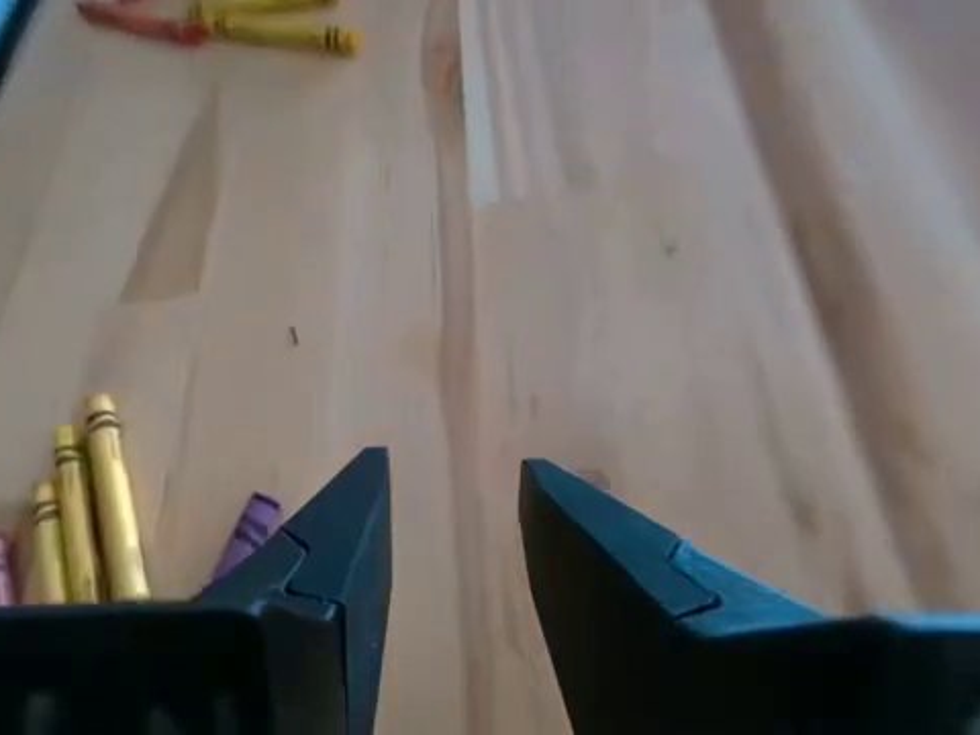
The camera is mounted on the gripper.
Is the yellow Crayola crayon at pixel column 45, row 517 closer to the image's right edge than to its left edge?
No.
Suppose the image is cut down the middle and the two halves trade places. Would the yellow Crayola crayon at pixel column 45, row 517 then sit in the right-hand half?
Yes.
